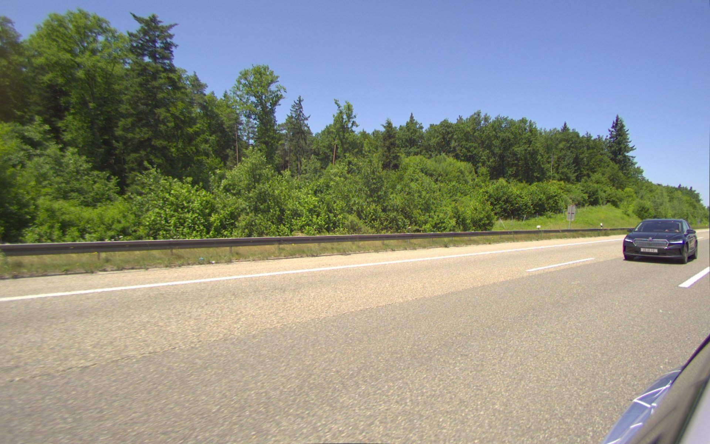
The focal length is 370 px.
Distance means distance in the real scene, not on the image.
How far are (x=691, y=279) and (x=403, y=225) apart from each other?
651 inches

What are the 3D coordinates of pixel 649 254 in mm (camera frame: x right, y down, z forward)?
(11108, 1298, 13624)

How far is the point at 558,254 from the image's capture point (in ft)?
49.8

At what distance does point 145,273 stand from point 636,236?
1709 centimetres

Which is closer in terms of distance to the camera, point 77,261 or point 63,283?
point 63,283

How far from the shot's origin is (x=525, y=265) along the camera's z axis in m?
11.6

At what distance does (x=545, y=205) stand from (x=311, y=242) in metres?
51.4

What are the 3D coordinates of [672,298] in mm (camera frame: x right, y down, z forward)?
(6172, 1478, 7034)

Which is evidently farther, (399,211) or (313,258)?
(399,211)

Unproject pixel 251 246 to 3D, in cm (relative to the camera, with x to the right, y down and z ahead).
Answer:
(-373, 105, 1391)

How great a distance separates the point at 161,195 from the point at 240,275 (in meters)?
9.67

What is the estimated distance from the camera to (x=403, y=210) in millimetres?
25611

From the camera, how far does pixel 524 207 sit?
5146 cm

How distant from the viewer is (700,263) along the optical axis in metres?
12.6

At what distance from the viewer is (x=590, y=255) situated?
15400 mm

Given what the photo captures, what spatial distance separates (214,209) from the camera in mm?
17231

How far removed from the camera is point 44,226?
1241 centimetres

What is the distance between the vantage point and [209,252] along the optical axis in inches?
500

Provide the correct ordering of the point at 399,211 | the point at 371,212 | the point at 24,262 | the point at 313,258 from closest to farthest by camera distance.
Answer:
the point at 24,262, the point at 313,258, the point at 371,212, the point at 399,211

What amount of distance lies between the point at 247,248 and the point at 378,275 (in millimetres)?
6281

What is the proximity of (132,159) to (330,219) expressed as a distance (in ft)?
110

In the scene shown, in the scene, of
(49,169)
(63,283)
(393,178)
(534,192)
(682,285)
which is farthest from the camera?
(393,178)

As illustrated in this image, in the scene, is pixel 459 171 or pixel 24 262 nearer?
pixel 24 262
